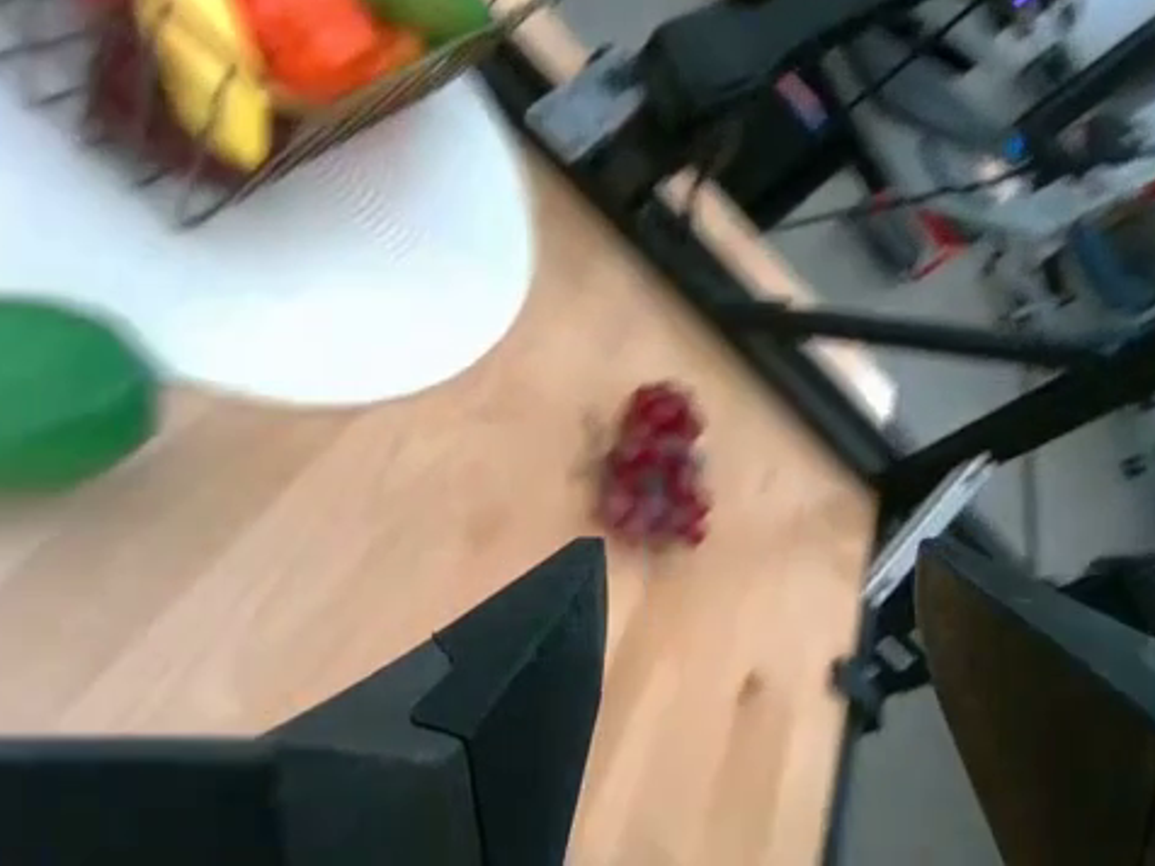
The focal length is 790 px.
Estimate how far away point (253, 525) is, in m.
0.339
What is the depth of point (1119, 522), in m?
4.077
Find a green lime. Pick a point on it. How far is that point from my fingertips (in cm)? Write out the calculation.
Where the fingertips would meet: at (760, 574), depth ≈ 11.0 cm
Green lime: at (32, 389), depth ≈ 25.6 cm
Ahead = object depth - fingertip depth = 25.6 - 11.0 = 14.6 cm
Right of the fingertips ≈ -22.6 cm
Down from the fingertips ≈ -3.5 cm
Distance = sqrt(ahead^2 + right^2 + down^2) = sqrt(14.6^2 + (-22.6)^2 + (-3.5)^2) = 27.1 cm
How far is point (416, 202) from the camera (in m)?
0.486
